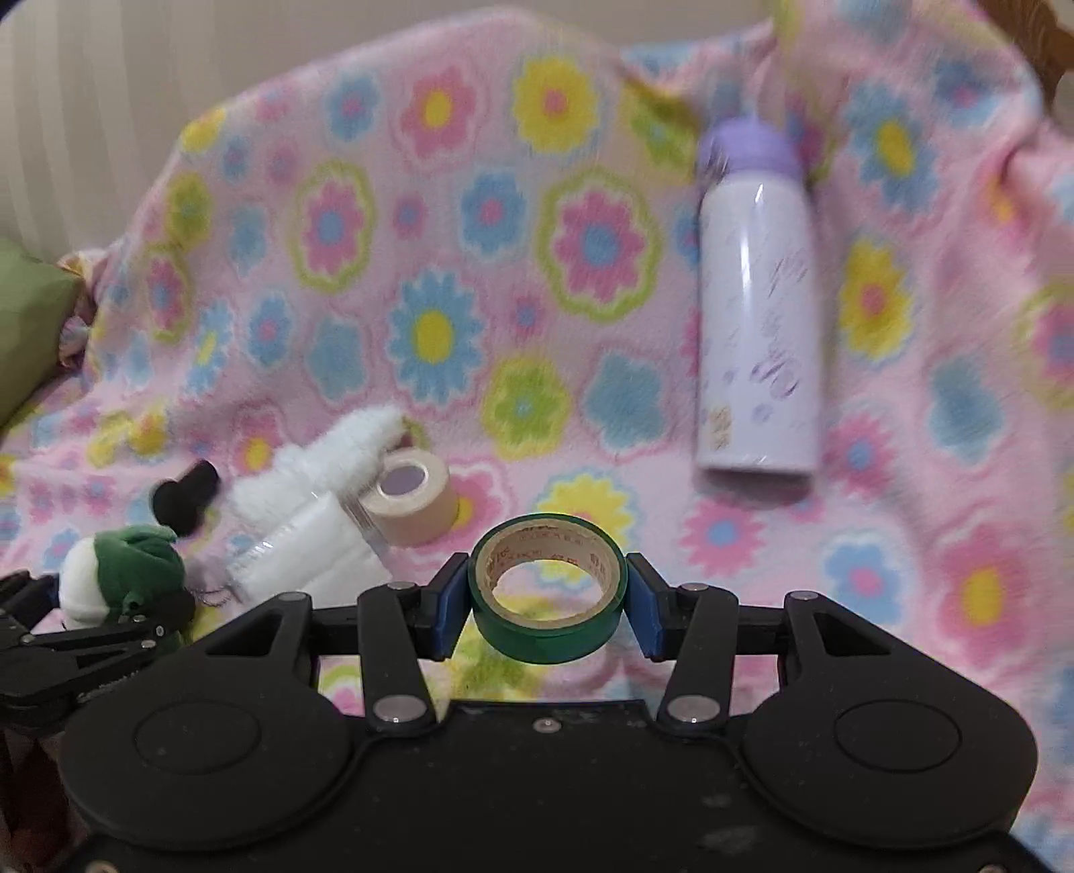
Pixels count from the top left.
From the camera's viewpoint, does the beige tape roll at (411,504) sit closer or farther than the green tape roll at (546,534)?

farther

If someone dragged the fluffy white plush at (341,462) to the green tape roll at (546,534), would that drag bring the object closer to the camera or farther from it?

closer

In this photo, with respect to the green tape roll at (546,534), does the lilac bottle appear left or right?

right

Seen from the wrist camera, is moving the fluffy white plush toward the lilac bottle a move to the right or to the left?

right

